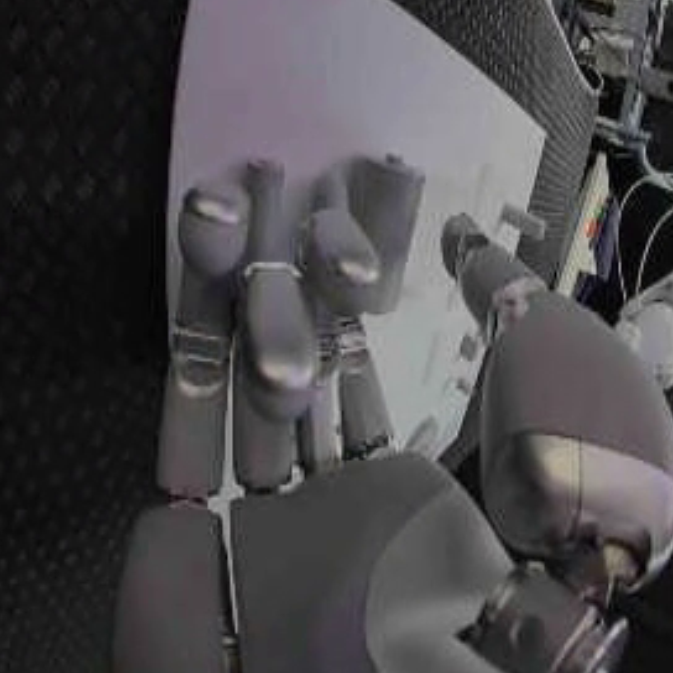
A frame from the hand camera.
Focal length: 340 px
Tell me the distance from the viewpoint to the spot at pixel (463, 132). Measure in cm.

19.6 centimetres.

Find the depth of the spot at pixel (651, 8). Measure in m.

0.491 metres.

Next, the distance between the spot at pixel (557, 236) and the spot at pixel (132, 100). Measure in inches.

24.6 inches.

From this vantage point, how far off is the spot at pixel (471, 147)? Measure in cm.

20.9 centimetres.

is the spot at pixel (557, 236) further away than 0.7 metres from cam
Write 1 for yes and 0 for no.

0

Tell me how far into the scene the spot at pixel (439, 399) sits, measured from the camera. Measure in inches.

14.2 inches.

